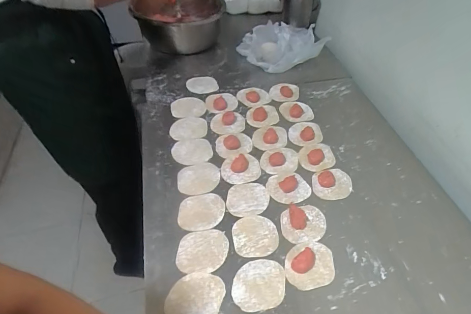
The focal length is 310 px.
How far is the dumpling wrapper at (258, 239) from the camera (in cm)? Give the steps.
Edges: (231, 236), (278, 236)
Physical size ≈ 8.6 cm
Size in pixels = 278 - 231 = 47 px
Distance from the camera = focal length · physical size / size in pixels = 310 · 8.6 / 47 = 56.7 cm
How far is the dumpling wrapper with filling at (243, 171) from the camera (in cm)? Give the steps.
Edges: (220, 170), (261, 170)
Physical size ≈ 8.9 cm
Size in pixels = 261 - 220 = 41 px
Distance from the camera = focal length · physical size / size in pixels = 310 · 8.9 / 41 = 67.3 cm
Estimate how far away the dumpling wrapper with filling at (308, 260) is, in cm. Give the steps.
Edges: (284, 266), (334, 266)
Physical size ≈ 8.6 cm
Size in pixels = 334 - 284 = 50 px
Distance from the camera = focal length · physical size / size in pixels = 310 · 8.6 / 50 = 53.3 cm
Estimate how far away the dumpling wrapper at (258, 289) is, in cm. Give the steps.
Edges: (231, 286), (285, 285)
Physical size ≈ 8.7 cm
Size in pixels = √((285 - 231)² + (286 - 285)²) = 54 px
Distance from the camera = focal length · physical size / size in pixels = 310 · 8.7 / 54 = 49.9 cm
